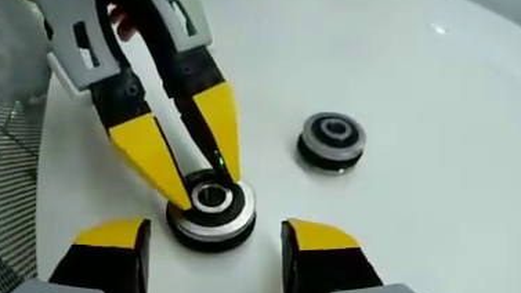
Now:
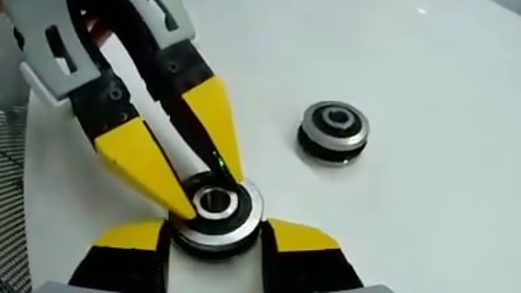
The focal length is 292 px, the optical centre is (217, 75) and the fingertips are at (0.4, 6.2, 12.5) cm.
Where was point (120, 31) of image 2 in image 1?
[144, 30]
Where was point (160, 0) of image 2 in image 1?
[182, 5]
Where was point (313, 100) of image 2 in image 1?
[314, 110]
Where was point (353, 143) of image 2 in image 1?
[348, 153]
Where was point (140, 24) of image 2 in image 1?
[161, 26]
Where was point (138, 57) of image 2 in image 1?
[158, 56]
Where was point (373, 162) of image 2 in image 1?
[368, 171]
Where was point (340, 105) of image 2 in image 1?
[340, 117]
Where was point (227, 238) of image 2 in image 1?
[219, 230]
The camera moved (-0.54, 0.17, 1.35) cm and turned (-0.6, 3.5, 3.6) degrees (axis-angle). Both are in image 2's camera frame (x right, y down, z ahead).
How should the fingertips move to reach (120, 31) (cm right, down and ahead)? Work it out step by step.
Match in image 1: (144, 30)
Lens distortion: small
Corrected for the turn = (144, 30) rotated by (0.6, -3.5, -3.6) degrees = (122, 31)
Shift in x = 122 - 120 = 2 px, too small to triangulate
Estimated depth ≈ 14.3 cm
Right of the camera ≈ -4.9 cm
Down from the camera ≈ -2.3 cm
From the fingertips = (right, down, depth) - fingertips = (-4.9, -2.3, 14.3) - (0.4, 6.2, 12.5) = (-5.3, -8.5, 1.8) cm
Is that point where the fingertips would close? no
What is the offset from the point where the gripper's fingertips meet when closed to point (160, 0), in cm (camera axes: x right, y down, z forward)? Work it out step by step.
Match in image 1: (182, 5)
Lens distortion: small
Corrected for the turn = (182, 5) rotated by (0.6, -3.5, -3.6) degrees = (159, 4)
Shift in y = 4 - 0 = 4 px, too small to triangulate
Estimated depth ≈ 13.6 cm
Right of the camera = (x - centre x) · depth / focal length = (160 - 217) · 13.6 / 292 = -2.7 cm
Down from the camera = (y - centre y) · depth / focal length = (0 - 75) · 13.6 / 292 = -3.5 cm
From the fingertips = (right, down, depth) - fingertips = (-2.7, -3.5, 13.6) - (0.4, 6.2, 12.5) = (-3.1, -9.7, 1.1) cm
Is that point where the fingertips would close? no
